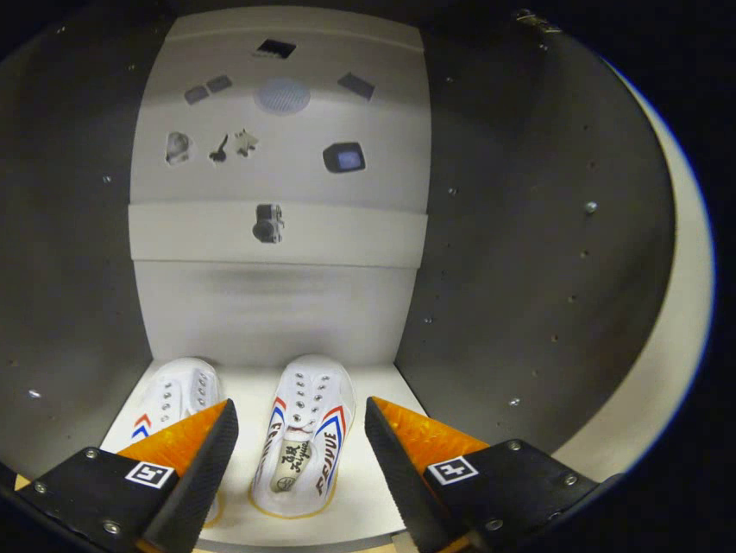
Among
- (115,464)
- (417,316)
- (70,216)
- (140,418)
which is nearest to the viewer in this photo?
(115,464)

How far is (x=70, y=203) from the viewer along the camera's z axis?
118mm

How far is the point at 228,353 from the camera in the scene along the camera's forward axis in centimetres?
30.9

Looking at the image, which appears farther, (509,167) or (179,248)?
(179,248)

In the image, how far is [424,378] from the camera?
0.303 metres

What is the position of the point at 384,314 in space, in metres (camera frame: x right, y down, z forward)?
(0.021, 0.053, 0.349)

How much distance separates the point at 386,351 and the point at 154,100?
472mm

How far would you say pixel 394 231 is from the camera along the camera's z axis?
12.42 inches

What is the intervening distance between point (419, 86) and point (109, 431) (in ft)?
1.858

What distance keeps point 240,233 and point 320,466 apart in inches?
10.26

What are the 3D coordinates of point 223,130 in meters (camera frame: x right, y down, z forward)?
(-0.141, -0.183, 0.234)

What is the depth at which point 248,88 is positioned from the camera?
0.749 feet

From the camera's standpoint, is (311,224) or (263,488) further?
(311,224)

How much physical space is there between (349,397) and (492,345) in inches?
6.09

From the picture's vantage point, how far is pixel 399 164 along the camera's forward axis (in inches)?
11.78

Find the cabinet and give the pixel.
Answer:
[28, 268]

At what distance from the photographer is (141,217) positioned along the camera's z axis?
0.224 m

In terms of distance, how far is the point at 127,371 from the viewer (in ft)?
0.685
